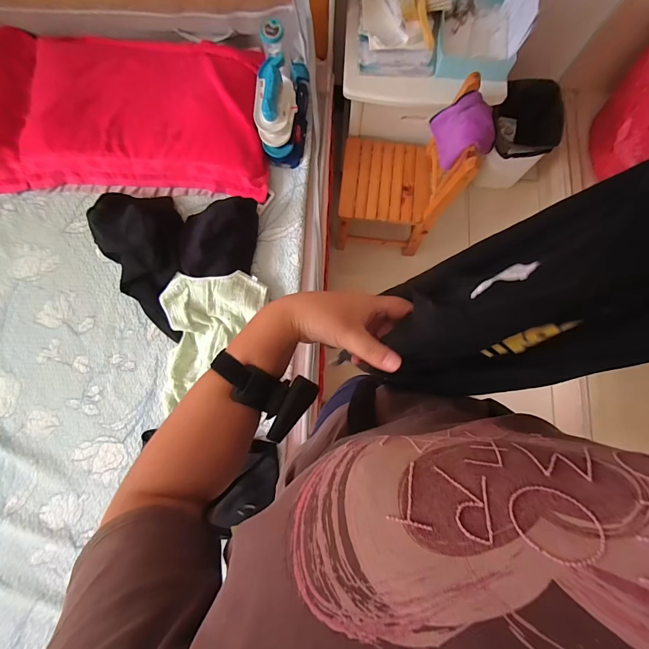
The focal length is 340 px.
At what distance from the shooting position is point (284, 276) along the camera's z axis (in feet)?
3.182

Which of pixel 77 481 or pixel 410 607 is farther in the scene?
pixel 77 481

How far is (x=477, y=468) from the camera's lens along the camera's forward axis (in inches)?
6.92

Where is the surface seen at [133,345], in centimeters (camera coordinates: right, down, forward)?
(-53.7, 6.0, 95.9)

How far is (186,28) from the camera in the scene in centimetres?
94.7

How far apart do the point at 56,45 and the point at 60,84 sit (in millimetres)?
121

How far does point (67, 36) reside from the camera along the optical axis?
3.091 ft

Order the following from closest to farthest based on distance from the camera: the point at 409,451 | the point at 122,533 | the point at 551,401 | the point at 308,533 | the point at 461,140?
the point at 308,533, the point at 409,451, the point at 122,533, the point at 461,140, the point at 551,401

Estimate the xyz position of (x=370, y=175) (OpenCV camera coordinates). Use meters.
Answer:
(0.143, -0.465, 1.070)

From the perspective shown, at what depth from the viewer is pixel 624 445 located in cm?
91.0

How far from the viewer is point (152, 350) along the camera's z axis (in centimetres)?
95.4

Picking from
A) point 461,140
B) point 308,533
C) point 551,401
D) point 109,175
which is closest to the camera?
point 308,533

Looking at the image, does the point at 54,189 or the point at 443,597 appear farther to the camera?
the point at 54,189

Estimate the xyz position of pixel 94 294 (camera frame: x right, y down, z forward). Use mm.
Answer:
(-656, -85, 975)

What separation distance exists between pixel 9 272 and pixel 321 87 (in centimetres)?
106.2

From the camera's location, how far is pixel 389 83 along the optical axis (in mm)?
946

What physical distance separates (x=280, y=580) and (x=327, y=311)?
8.48 inches

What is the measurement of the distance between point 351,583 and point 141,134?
1159mm

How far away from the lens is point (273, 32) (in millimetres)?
812

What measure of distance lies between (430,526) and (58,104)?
128.1cm

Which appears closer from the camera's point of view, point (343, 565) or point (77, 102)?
point (343, 565)

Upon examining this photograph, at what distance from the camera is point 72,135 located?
0.930 metres

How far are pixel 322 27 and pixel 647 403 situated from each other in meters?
1.272
